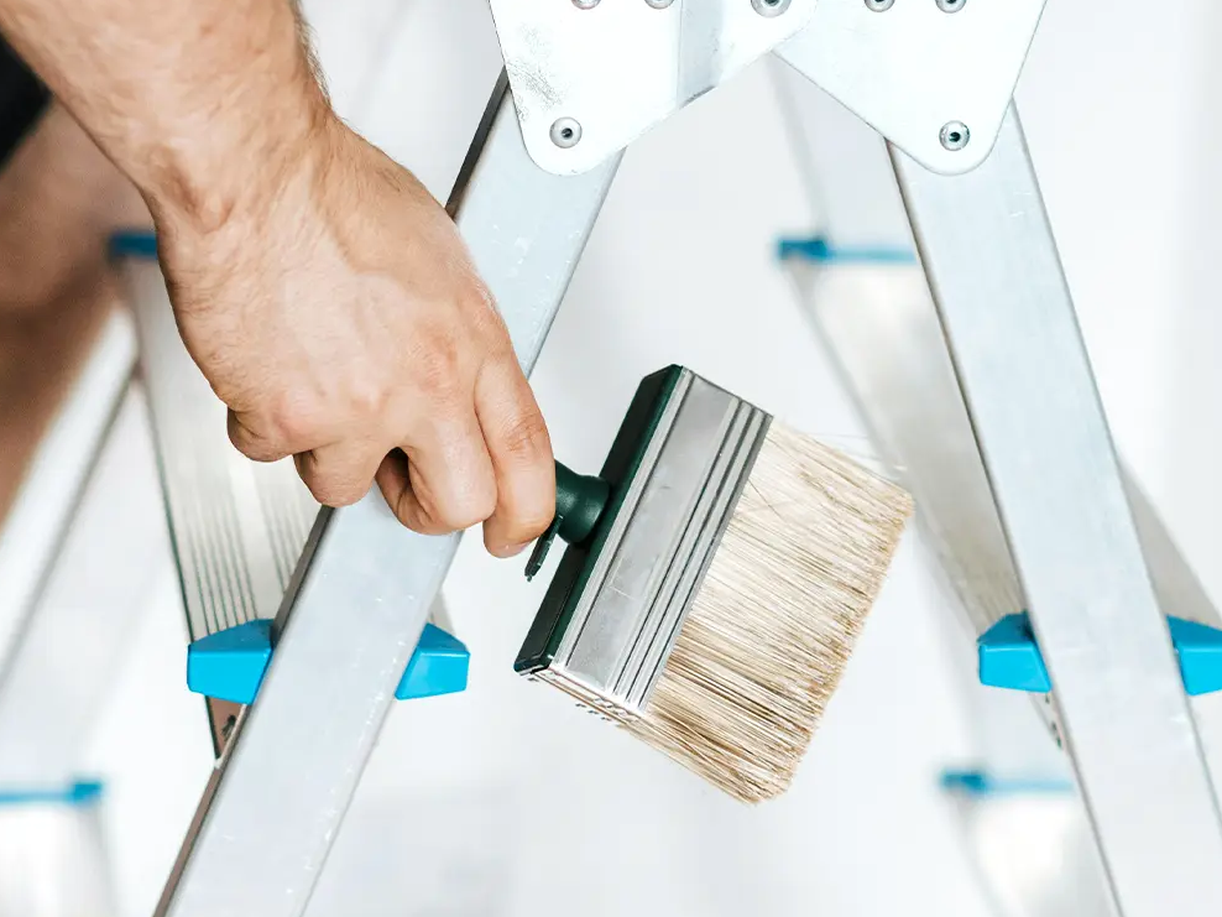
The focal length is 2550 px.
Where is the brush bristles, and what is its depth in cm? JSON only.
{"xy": [776, 619], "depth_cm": 85.4}
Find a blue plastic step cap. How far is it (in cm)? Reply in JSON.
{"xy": [255, 645], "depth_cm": 79.2}
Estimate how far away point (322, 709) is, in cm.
78.5
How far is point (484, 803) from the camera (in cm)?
143.2
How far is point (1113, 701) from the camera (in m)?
0.80
